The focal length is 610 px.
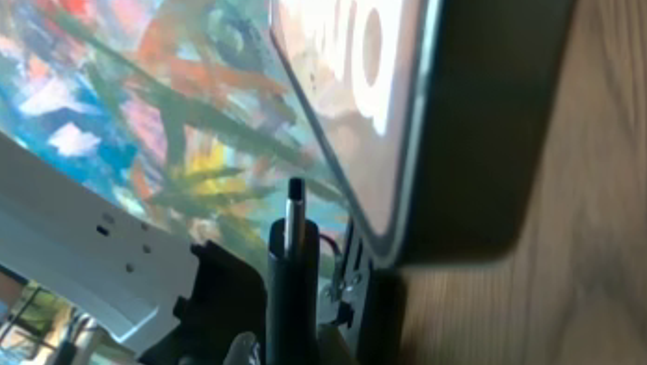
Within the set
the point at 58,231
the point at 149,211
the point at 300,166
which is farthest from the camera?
the point at 149,211

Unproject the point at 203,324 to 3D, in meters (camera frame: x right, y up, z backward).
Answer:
(-0.075, -0.088, -0.374)

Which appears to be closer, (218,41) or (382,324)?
(382,324)

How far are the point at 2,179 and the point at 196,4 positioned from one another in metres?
0.664

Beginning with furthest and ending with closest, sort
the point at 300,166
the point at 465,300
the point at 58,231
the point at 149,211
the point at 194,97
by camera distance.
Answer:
1. the point at 149,211
2. the point at 300,166
3. the point at 194,97
4. the point at 465,300
5. the point at 58,231

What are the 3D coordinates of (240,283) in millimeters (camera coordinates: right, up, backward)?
(-55, -66, -394)

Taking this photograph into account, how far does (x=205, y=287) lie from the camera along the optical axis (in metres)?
0.380

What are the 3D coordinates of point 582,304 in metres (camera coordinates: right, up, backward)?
(0.137, -0.065, -0.338)

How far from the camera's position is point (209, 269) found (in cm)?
38.6

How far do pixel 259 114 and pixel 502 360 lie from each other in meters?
0.805

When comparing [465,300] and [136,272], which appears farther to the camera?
[465,300]

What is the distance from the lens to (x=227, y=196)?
4.414 feet

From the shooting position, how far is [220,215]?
141.8 cm

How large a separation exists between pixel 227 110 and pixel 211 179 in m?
0.243

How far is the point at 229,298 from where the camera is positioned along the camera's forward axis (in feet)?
1.267

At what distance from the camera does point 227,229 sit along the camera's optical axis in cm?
146.7

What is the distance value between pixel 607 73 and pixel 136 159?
107.5 centimetres

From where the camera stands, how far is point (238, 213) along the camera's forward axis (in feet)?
4.571

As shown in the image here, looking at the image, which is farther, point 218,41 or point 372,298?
point 218,41

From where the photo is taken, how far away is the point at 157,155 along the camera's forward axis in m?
1.274

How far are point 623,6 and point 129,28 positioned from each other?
0.791 meters

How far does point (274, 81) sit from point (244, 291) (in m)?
0.676

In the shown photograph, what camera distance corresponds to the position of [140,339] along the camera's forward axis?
0.366m
